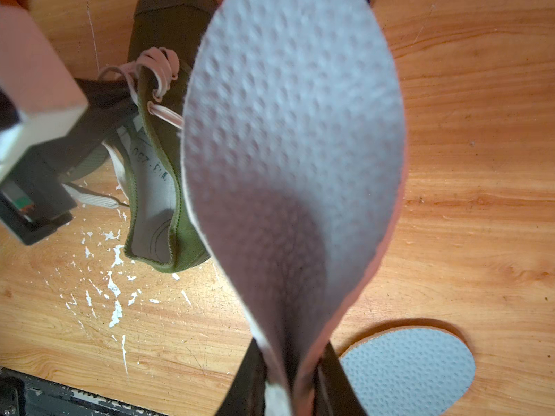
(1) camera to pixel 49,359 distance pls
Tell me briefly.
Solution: It's about 368 millimeters away.
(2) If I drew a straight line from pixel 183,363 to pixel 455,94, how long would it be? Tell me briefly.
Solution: That's roughly 386 millimeters.
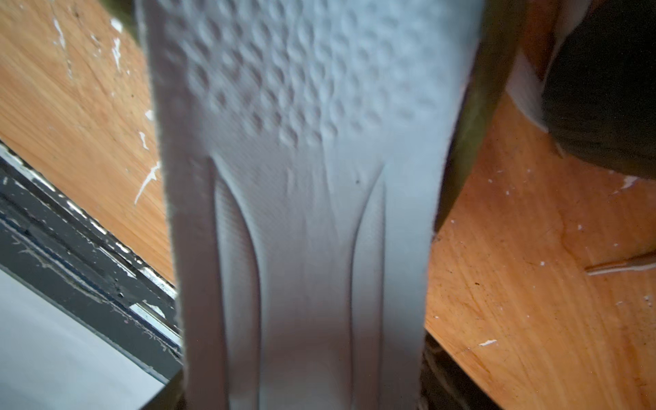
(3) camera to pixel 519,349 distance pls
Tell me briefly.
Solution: It's about 177 millimeters away.
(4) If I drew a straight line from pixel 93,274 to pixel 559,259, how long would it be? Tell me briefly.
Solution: That's roughly 354 millimeters.
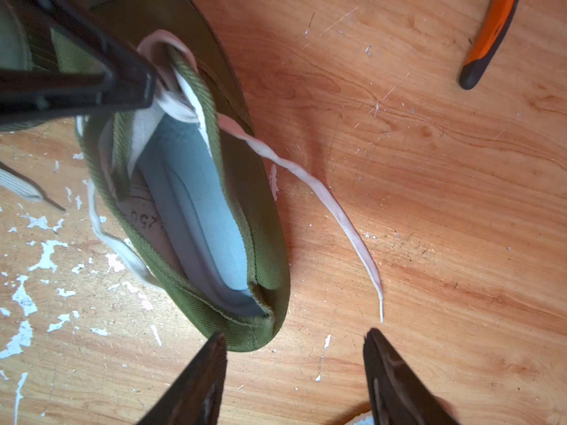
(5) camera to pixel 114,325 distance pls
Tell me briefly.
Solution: It's about 213 millimeters away.
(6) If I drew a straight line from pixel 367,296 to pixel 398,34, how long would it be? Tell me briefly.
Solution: That's roughly 209 millimeters.
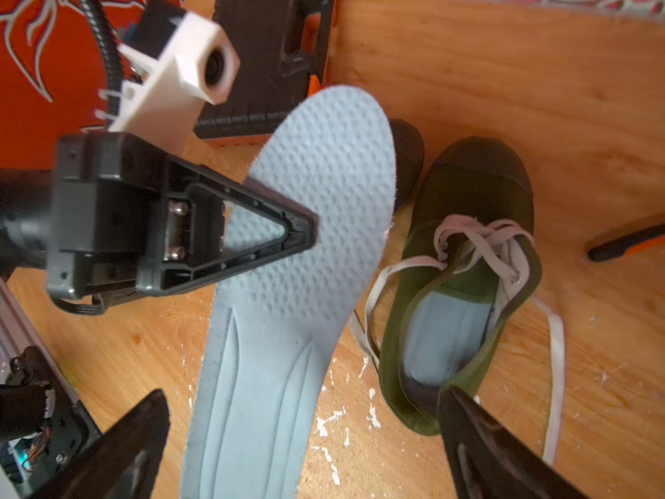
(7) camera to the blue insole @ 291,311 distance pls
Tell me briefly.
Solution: It's about 155 millimeters away.
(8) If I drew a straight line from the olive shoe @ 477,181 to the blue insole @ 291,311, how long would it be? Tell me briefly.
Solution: That's roughly 218 millimeters.
